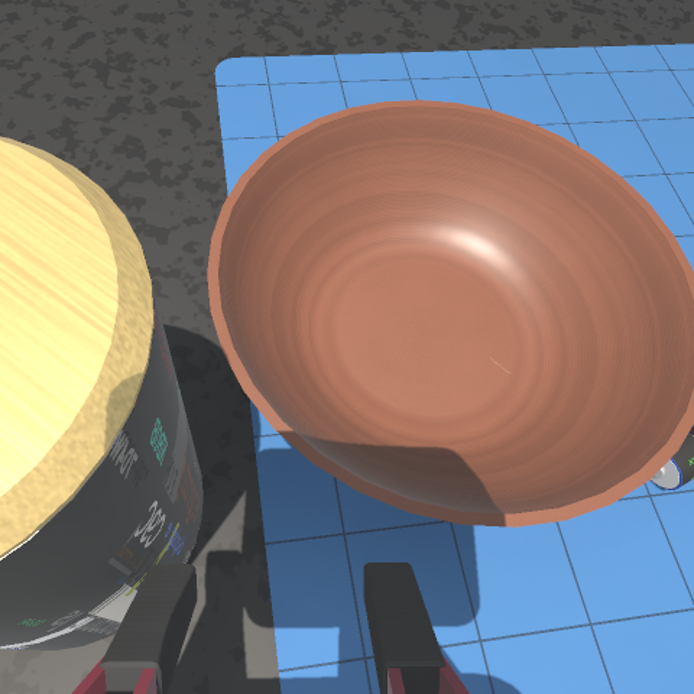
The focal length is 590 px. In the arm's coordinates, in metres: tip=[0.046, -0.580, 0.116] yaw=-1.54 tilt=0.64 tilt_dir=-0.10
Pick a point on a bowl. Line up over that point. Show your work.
Bowl: pixel (459, 313)
Spot straight below the gripper: (271, 603)
Error right in the picture ≈ 0.064 m
Error up in the picture ≈ 0.093 m
Picture right, in the arm's axes = (cos(yaw), sin(yaw)) = (cos(-1.54), sin(-1.54)) = (0.031, -1.000)
Picture up, in the arm's axes = (-sin(yaw), cos(yaw)) = (1.000, 0.031)
Move = error right × picture right + error up × picture up = 0.064 × (0.031, -1.000) + 0.093 × (1.000, 0.031) = (0.095, -0.061) m
Target = tip + move = (0.046, -0.580) + (0.095, -0.061) = (0.141, -0.641) m
Length of the move = √(0.095² + (-0.061)²) = 0.113 m
Already lined up (within 0.02 m)? 0.113 ≥ 0.02, so no
